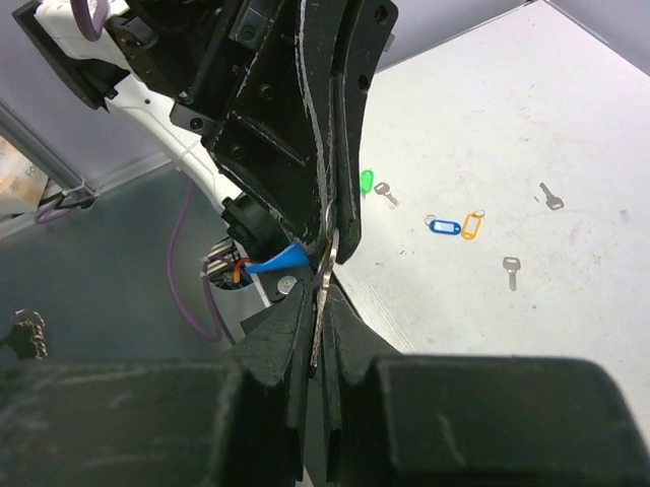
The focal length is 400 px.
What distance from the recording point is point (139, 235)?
679 mm

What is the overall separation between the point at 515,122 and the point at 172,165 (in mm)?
634

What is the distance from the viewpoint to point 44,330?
613 millimetres

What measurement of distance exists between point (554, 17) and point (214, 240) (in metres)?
0.835

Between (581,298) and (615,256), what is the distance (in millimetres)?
93

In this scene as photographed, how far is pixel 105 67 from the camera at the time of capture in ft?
1.467

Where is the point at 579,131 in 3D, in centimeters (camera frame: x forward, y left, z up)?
(69.4, -45.0, 19.5)

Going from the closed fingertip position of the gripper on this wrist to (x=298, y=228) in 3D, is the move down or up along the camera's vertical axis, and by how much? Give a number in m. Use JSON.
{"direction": "up", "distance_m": 0.024}

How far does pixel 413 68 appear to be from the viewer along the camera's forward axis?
0.805 metres

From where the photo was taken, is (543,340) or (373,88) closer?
(543,340)

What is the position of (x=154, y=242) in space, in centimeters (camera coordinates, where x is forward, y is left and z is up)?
(66.9, 28.2, -0.1)

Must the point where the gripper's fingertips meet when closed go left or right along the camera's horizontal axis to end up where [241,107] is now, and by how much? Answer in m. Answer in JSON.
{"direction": "left", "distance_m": 0.033}

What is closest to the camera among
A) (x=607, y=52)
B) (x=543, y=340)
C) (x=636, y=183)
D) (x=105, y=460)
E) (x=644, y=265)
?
(x=105, y=460)

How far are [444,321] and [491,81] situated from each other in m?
0.494

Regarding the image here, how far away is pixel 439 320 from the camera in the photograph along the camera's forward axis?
0.567m

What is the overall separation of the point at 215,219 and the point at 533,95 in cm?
62.6

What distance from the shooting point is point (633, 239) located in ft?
1.947

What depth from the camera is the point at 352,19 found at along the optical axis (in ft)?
0.559

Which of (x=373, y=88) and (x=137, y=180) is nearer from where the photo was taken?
(x=137, y=180)

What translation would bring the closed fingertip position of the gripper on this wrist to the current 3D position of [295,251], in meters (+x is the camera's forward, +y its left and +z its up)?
(0.008, 0.008, 0.015)

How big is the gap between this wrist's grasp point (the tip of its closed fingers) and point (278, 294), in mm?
462

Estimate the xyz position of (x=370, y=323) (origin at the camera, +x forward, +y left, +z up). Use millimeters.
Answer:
(575, -68, -117)

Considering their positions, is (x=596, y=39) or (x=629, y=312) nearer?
(x=629, y=312)

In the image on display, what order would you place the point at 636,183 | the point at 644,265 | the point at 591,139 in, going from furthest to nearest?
the point at 591,139
the point at 636,183
the point at 644,265

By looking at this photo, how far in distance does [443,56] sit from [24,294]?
0.885 metres

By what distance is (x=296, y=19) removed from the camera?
0.157 metres

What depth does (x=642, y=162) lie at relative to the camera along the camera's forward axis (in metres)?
0.654
